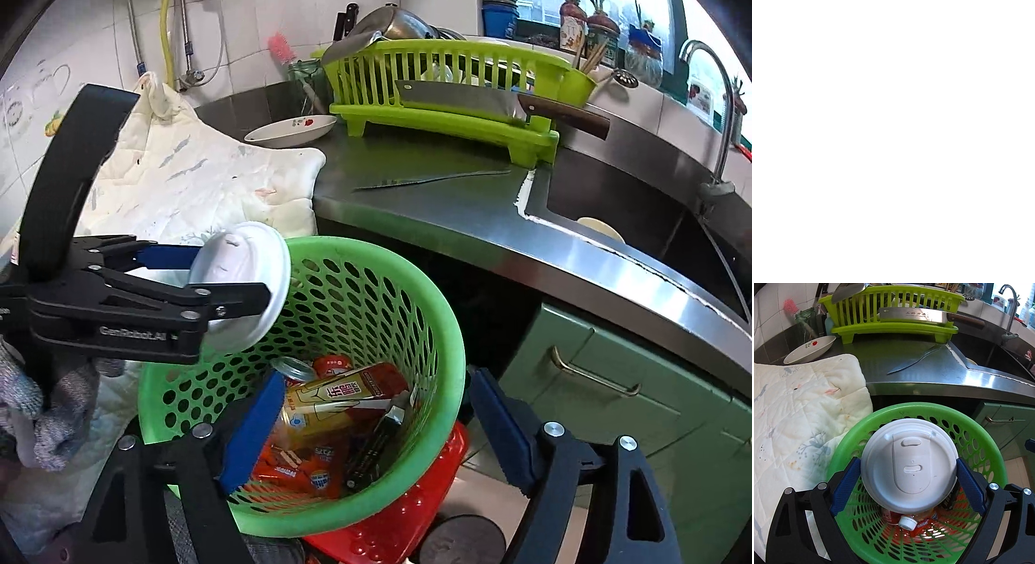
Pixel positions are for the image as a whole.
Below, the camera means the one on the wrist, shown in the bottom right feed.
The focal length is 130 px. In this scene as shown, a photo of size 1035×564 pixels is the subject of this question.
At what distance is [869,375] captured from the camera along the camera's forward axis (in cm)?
23.3

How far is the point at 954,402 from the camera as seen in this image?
26.7cm

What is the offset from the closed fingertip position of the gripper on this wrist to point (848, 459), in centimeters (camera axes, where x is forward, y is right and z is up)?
(5.8, -8.2, -1.9)

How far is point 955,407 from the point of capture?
0.921ft

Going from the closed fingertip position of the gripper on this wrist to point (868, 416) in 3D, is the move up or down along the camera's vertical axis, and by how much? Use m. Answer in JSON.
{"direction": "up", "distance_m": 0.045}

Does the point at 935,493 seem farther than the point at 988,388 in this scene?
No

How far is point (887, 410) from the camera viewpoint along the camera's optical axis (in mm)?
219

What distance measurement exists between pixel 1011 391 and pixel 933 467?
306 millimetres

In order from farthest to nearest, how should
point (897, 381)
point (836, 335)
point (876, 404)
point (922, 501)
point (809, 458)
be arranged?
1. point (836, 335)
2. point (876, 404)
3. point (897, 381)
4. point (809, 458)
5. point (922, 501)

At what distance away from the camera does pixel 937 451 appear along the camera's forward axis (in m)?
0.103

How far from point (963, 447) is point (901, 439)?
185 millimetres

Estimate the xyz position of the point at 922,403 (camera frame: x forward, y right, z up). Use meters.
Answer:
(0.226, 0.047, 0.034)

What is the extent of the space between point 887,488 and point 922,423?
0.204 ft

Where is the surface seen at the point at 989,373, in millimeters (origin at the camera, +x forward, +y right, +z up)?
(259, 238, 129)

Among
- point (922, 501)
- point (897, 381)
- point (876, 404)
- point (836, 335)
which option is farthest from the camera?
point (836, 335)

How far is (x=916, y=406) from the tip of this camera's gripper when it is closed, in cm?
11.6

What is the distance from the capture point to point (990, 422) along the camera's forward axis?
29.5 cm

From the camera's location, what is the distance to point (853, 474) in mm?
100

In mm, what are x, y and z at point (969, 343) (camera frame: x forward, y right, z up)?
(528, 386, 424)

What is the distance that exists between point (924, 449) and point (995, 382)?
281 mm

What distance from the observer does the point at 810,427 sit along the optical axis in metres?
0.158

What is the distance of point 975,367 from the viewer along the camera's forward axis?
265 mm

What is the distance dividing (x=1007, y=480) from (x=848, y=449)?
25.2 cm

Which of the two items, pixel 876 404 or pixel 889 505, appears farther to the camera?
pixel 876 404

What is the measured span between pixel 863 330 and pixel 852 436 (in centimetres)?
31.4

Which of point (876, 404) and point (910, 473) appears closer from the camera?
point (910, 473)

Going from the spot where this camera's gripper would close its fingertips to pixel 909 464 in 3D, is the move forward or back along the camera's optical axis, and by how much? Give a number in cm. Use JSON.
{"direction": "back", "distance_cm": 2.9}
